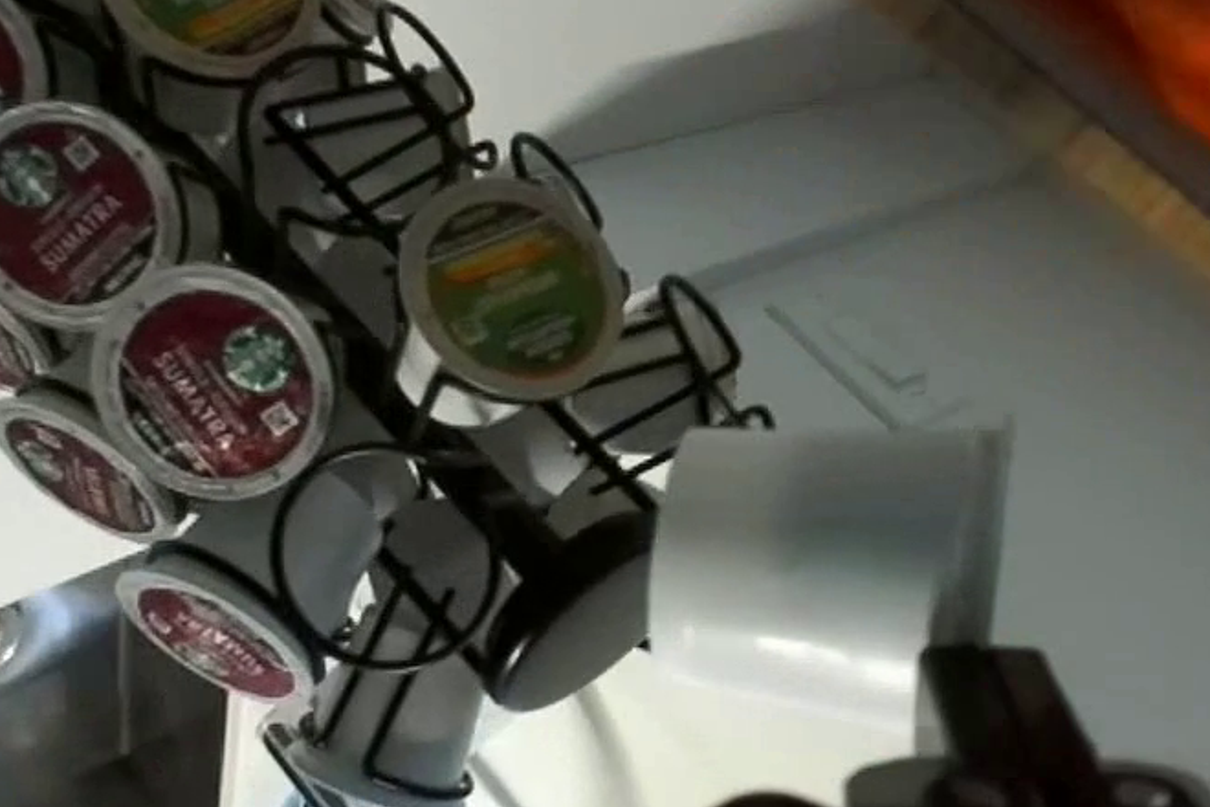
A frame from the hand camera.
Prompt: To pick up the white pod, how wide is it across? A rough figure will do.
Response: 2 inches

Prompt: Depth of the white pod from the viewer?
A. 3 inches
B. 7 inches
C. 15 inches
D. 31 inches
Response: B

